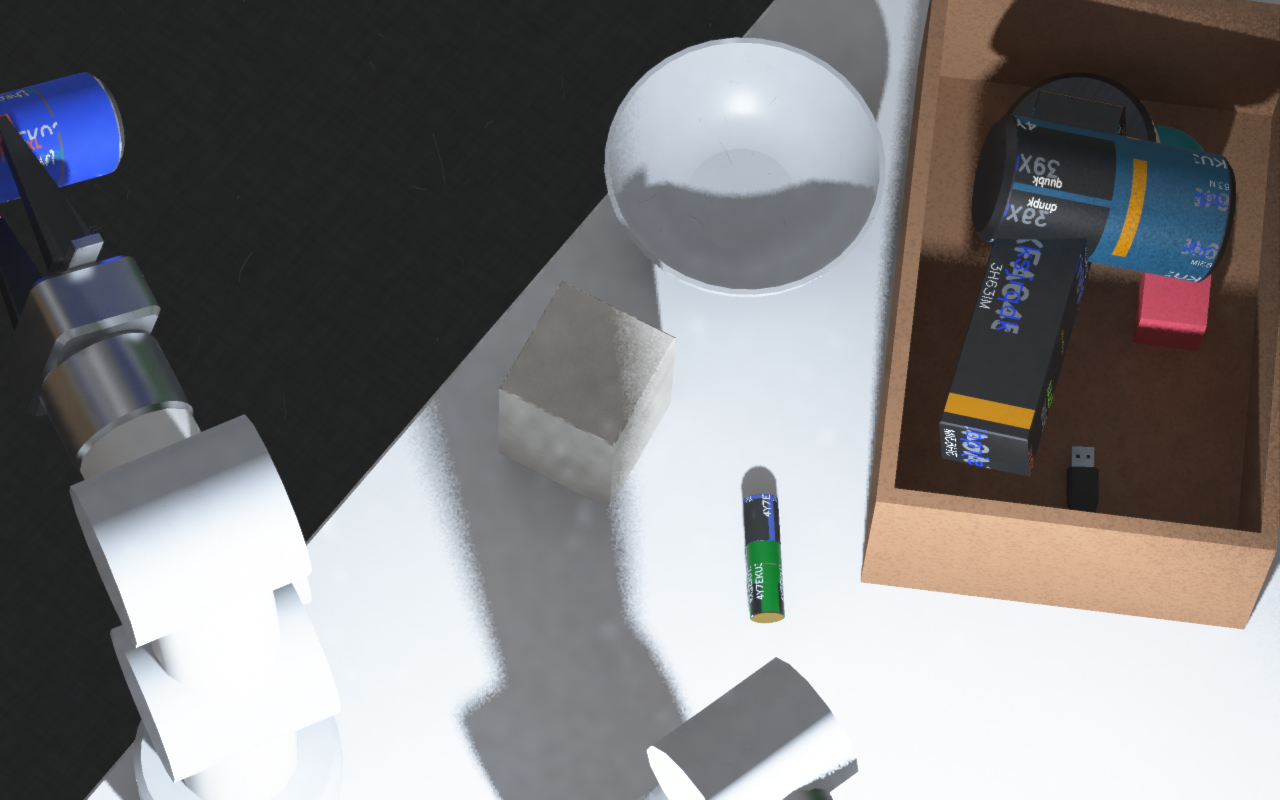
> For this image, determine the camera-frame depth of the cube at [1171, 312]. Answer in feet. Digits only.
9.0
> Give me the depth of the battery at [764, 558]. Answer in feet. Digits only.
8.9
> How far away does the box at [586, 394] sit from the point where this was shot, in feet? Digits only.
8.8
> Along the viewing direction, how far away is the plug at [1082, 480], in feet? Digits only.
9.0
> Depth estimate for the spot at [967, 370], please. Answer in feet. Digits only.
8.6
